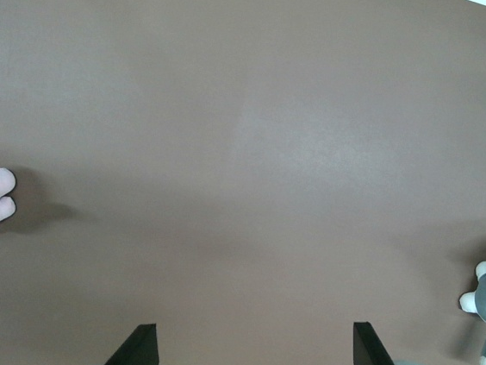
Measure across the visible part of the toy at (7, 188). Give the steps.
True size ≈ 8.4 cm
Edge pixels: (7, 170), (7, 217)
Size in pixels = 217 - 170 = 47 px
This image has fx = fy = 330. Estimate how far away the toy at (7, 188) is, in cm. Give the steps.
Distance from the camera = focal length · true size / size in pixels = 330 · 8.4 / 47 = 59.0 cm
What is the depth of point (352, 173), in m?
0.633
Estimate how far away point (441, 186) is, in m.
0.643
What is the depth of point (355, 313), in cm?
66.8
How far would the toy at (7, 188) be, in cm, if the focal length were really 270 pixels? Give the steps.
Distance from the camera = focal length · true size / size in pixels = 270 · 8.4 / 47 = 48.3 cm
